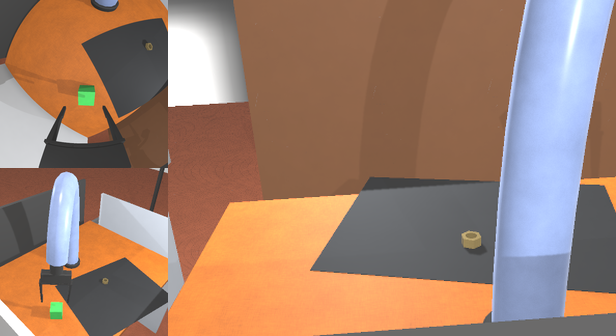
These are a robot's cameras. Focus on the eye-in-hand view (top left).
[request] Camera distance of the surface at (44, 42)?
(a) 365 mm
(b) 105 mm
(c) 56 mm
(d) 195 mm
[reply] d
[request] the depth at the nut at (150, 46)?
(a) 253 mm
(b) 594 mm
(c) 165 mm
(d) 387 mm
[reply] c
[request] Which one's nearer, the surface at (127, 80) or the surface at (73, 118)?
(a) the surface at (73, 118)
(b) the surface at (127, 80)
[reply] b
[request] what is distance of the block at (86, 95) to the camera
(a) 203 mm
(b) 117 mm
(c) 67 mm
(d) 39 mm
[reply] a
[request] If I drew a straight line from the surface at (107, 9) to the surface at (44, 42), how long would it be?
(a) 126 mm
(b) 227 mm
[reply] b
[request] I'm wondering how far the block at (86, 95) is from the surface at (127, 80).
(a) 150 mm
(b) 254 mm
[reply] a
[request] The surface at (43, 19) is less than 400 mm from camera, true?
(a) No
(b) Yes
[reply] b
